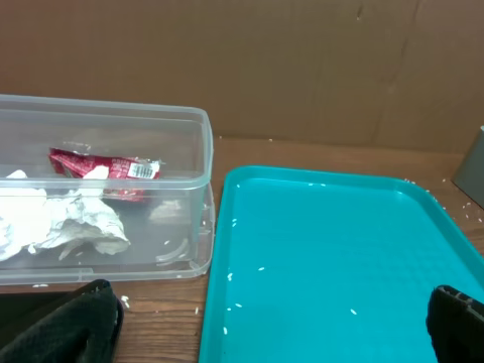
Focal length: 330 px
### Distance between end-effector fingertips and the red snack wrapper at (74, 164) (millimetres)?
370 millimetres.

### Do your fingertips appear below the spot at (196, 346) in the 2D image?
No.

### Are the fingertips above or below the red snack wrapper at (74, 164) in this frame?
Below.

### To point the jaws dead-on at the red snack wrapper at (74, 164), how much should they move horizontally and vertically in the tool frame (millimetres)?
Left: 232 millimetres; down: 76 millimetres.

